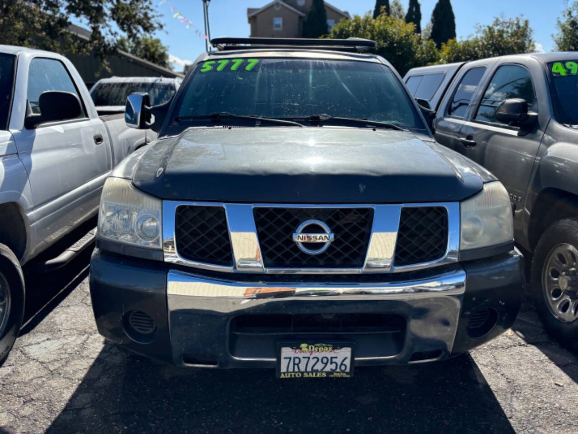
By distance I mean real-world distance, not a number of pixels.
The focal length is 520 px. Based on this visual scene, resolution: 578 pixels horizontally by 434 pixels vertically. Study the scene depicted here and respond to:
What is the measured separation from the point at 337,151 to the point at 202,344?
3.85ft

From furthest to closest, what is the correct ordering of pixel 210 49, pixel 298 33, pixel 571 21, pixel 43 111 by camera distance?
pixel 298 33
pixel 571 21
pixel 210 49
pixel 43 111

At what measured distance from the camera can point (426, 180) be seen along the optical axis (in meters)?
2.42

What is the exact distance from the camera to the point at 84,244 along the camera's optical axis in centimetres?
397

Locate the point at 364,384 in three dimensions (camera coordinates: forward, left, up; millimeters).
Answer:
(2953, -430, -954)

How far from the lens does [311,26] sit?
43438 mm

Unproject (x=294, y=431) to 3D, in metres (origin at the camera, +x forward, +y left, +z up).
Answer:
(2.53, -0.03, -1.05)

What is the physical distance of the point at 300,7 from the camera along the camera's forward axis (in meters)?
48.5

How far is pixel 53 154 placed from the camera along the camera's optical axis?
12.3 ft

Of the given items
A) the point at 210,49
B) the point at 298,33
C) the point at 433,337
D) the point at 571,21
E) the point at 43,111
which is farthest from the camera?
the point at 298,33

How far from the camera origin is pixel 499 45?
1064 inches

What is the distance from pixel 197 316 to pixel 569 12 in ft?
79.5

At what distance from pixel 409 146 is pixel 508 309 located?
1021mm

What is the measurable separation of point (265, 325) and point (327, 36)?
40056mm

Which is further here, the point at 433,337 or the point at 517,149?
the point at 517,149

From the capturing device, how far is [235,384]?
291 cm

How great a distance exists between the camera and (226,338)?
231 cm

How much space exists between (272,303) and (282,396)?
2.66 feet

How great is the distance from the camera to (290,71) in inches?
148

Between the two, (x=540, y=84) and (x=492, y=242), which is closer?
(x=492, y=242)

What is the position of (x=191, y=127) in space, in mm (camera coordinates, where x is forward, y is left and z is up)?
(3395, 643, 589)

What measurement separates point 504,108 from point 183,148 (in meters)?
2.51

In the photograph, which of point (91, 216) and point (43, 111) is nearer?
point (43, 111)
